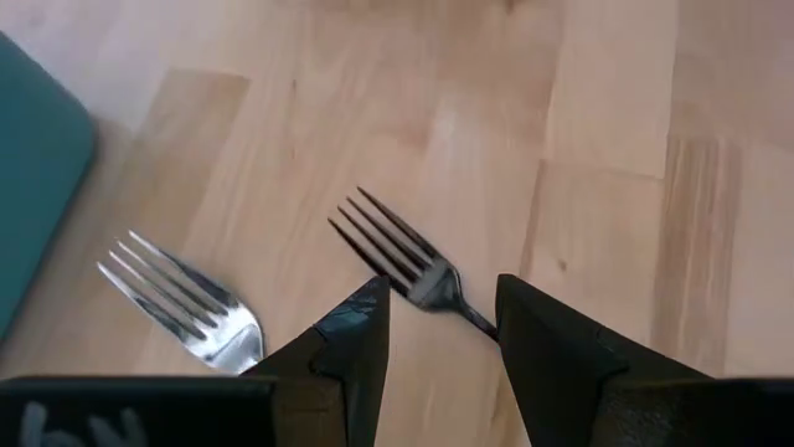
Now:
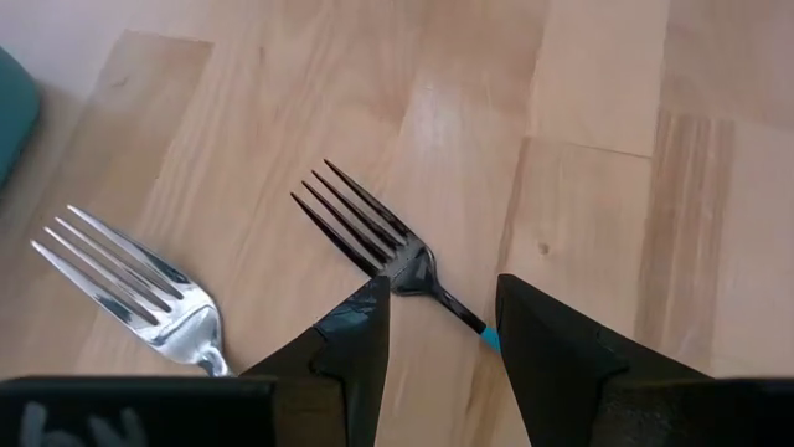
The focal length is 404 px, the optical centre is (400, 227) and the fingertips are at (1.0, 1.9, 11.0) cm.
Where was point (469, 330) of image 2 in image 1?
[492, 343]
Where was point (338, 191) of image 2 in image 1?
[370, 216]
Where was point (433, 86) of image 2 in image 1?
[453, 115]
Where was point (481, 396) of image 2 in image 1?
[506, 407]
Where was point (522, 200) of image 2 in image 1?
[541, 220]
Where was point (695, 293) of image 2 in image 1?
[708, 309]
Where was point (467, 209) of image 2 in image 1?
[489, 230]
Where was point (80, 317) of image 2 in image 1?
[135, 330]
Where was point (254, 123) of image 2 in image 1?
[289, 152]
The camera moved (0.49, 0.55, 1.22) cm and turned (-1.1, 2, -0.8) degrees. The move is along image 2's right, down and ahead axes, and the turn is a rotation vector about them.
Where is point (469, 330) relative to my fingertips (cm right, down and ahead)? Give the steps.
Match in image 1: (492, 343)
Lens distortion: small
With the camera's turn undone = (492, 343) rotated by (1.1, -2, 0.8) degrees = (475, 335)
Parallax in x = 475 - 469 = 6 px, too small to triangulate
Depth ≈ 14.0 cm
Right of the camera = (x - centre x) · depth / focal length = (469 - 400) · 14.0 / 404 = 2.4 cm
Down from the camera = (y - centre y) · depth / focal length = (330 - 227) · 14.0 / 404 = 3.6 cm
From the fingertips = (right, down, depth) - fingertips = (2.4, 3.6, 14.0) - (1.0, 1.9, 11.0) = (1.4, 1.7, 3.0) cm
Between the fingers? no
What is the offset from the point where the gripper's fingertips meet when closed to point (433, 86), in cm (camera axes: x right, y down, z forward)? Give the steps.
Match in image 1: (453, 115)
Lens distortion: small
With the camera's turn undone = (453, 115) rotated by (1.1, -2, 0.8) degrees = (441, 108)
Parallax in y = 108 - 86 = 22 px
Pixels from centre = 108 - 227 = -119 px
Depth = (focal length · move down - pixels from centre · move ahead) / parallax = (404 · 0.55 - (-119) · 1.22) / 22 = (222.2 - (-145.18)) / 22 = 367.38 / 22 = 16.7 cm
Right of the camera = (x - centre x) · depth / focal length = (433 - 400) · 16.7 / 404 = 1.4 cm
Down from the camera = (y - centre y) · depth / focal length = (86 - 227) · 16.7 / 404 = -5.8 cm
From the fingertips = (right, down, depth) - fingertips = (1.4, -5.8, 16.7) - (1.0, 1.9, 11.0) = (0.4, -7.7, 5.7) cm
Between the fingers? no
